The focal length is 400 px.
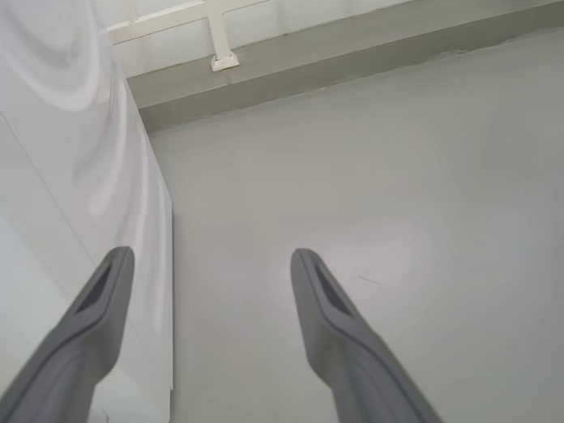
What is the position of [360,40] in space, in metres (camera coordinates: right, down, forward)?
(0.193, -0.442, 1.109)

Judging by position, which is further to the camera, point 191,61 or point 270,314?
point 191,61

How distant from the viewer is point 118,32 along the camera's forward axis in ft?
3.349

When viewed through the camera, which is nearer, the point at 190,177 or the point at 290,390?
the point at 290,390

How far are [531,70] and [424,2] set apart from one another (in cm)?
40.8

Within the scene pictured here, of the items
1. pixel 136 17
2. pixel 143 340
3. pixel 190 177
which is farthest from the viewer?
pixel 136 17

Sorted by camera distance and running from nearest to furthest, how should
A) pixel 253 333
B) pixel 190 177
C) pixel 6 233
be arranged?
pixel 6 233 < pixel 253 333 < pixel 190 177

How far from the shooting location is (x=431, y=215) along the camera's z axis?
69.2cm

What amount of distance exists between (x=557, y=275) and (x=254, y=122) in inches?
26.74

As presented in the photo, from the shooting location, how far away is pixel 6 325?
0.276 meters

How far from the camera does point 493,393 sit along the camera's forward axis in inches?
18.53

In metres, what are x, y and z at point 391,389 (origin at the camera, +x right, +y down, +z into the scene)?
(0.019, 0.031, 0.074)

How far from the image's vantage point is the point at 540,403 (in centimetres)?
46.0

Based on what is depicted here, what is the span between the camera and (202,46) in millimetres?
1169

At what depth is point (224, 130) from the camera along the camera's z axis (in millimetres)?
1004

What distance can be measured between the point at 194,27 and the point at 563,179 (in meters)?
0.938

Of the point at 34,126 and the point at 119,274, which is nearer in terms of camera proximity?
the point at 119,274

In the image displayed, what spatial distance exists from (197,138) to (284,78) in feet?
0.907

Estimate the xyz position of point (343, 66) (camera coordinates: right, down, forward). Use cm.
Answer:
(14.7, -36.9, 108.3)

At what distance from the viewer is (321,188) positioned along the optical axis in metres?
0.781

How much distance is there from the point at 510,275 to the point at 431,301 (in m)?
0.111

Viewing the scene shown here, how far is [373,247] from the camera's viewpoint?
0.653 meters

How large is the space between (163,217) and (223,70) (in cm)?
60.5
